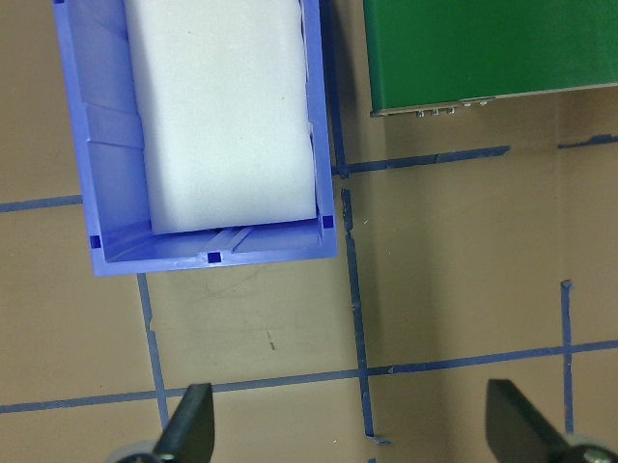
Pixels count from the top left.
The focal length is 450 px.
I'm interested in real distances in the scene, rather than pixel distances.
the spot at (200, 267) distance from the spot at (445, 334) ... 30.4 cm.
the spot at (445, 334) depth (from camera) ... 52.1 cm.
depth at the spot at (200, 267) ... 37.0 cm.
real distance the spot at (471, 128) to the spot at (373, 114) ... 12.8 cm.
the spot at (270, 219) depth ... 46.6 cm.
viewer distance to the spot at (116, 343) ... 52.9 cm.
viewer distance to the spot at (275, 36) ... 44.0 cm.
the spot at (471, 128) camera distance ... 48.5 cm.
